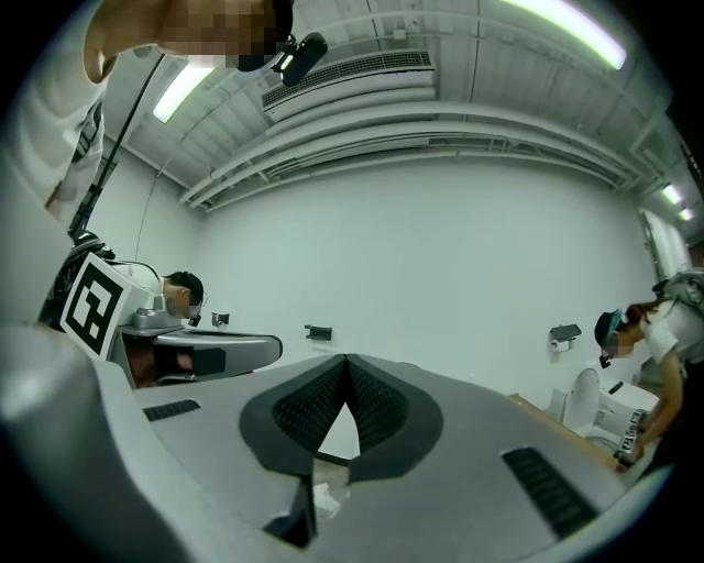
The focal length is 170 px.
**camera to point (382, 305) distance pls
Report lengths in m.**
~1.07 m

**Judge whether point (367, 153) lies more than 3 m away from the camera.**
nope

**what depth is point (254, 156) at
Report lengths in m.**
~1.23 m

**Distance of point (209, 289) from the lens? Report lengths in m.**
~1.62 m

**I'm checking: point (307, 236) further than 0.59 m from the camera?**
yep

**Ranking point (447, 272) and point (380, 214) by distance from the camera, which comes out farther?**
point (380, 214)

